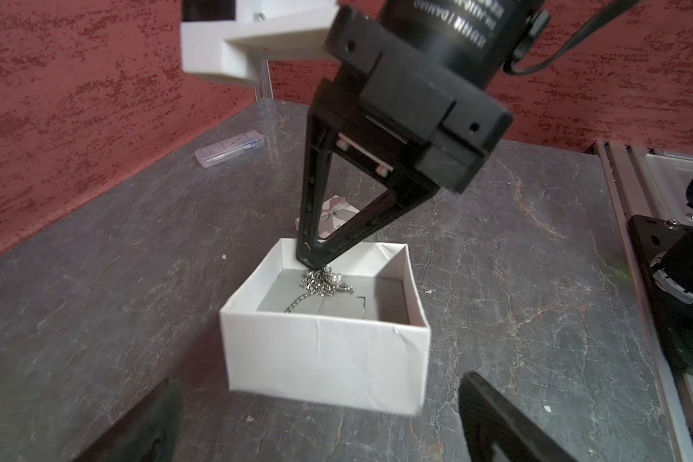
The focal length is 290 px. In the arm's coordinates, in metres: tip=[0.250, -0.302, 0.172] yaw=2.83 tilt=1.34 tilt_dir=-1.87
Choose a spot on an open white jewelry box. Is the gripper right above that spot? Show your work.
Open white jewelry box: pixel (327, 362)
Going straight down, the gripper lands: below the image
Error right in the image ≈ 0.002 m
Error up in the image ≈ 0.013 m
Image right, in the arm's axes = (cos(yaw), sin(yaw)) = (cos(2.83), sin(2.83)) = (-0.952, 0.307)
Image up, in the arm's axes = (-sin(yaw), cos(yaw)) = (-0.307, -0.952)
Move = error right × image right + error up × image up = 0.002 × (-0.952, 0.307) + 0.013 × (-0.307, -0.952) = (-0.006, -0.012) m
Target = tip + move = (0.250, -0.302) + (-0.006, -0.012) = (0.244, -0.314) m
Length of the move = √((-0.006)² + (-0.012)²) = 0.013 m
Lined up (within 0.02 m)? 0.013 < 0.02, so yes
